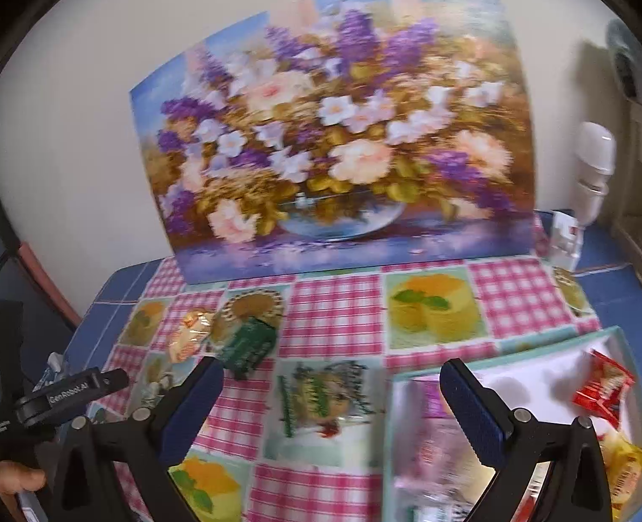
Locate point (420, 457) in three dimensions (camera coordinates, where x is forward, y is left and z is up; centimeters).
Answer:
(14.2, -7.3, -14.3)

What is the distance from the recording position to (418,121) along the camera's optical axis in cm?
26.5

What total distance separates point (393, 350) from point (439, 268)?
13.9cm

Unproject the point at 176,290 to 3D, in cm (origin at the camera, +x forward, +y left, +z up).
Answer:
(45.6, 28.5, -5.4)

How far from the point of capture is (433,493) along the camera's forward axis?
0.121 metres

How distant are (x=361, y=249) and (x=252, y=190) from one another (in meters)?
0.173

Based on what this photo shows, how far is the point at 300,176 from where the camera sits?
0.326 m

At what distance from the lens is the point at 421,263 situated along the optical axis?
344mm

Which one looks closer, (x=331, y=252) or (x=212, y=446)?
(x=212, y=446)

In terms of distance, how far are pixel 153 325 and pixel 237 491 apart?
0.333m

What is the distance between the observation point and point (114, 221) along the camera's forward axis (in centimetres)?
54.7

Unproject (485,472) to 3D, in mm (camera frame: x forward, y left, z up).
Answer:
(104, -110, -139)

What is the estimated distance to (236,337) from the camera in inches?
11.59

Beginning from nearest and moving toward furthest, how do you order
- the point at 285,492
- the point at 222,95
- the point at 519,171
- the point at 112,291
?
the point at 285,492 → the point at 519,171 → the point at 222,95 → the point at 112,291

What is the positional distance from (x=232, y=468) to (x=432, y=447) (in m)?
0.196

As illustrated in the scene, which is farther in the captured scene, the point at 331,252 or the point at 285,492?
the point at 331,252

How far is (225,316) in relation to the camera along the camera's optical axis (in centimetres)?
36.5

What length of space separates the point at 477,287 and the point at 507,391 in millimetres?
141

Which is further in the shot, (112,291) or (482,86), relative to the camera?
(112,291)

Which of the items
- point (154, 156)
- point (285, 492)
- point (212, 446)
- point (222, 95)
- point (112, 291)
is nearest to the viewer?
point (285, 492)

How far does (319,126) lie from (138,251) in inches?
23.44

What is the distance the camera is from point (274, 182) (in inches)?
13.24

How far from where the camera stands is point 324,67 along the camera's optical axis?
10.07 inches
